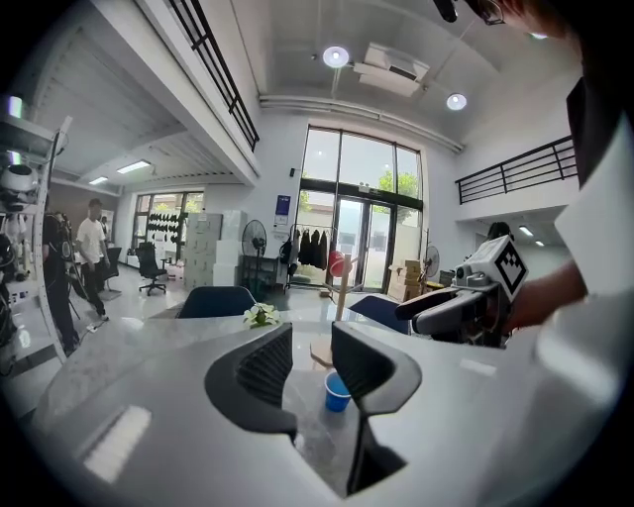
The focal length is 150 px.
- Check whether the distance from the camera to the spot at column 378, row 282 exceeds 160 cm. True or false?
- True.
